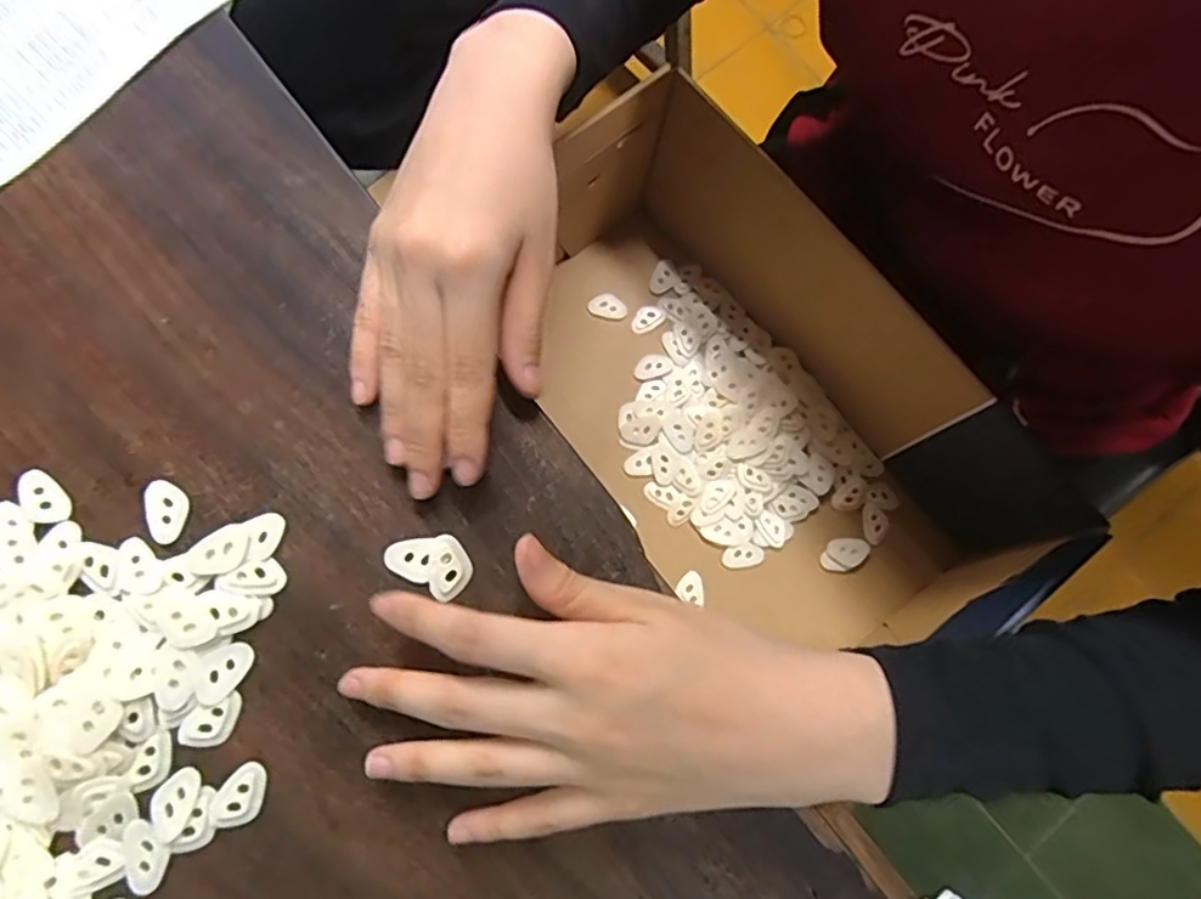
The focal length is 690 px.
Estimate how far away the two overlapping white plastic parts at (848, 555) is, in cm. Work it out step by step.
Opposite edges: (820, 555), (869, 555)
Physical span ≈ 3.1 cm
Apparent span = 869 − 820 = 49 px
Distance from the camera = focal length × physical span / apparent span = 690 × 3.1 / 49 = 43.7 cm
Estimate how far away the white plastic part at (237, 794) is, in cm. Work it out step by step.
Opposite edges: (264, 766), (215, 827)
Physical span ≈ 3.0 cm
Apparent span = √((264 − 215)² + (827 − 766)²) = 78 px
Distance from the camera = focal length × physical span / apparent span = 690 × 3.0 / 78 = 26.5 cm
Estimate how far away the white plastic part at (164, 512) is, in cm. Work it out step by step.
Opposite edges: (166, 480), (166, 545)
Physical span ≈ 2.7 cm
Apparent span = 545 − 480 = 65 px
Distance from the camera = focal length × physical span / apparent span = 690 × 2.7 / 65 = 28.7 cm
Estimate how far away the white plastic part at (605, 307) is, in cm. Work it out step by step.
Opposite edges: (587, 303), (628, 314)
Physical span ≈ 2.8 cm
Apparent span = √((628 − 587)² + (314 − 303)²) = 42 px
Distance from the camera = focal length × physical span / apparent span = 690 × 2.8 / 42 = 46.0 cm
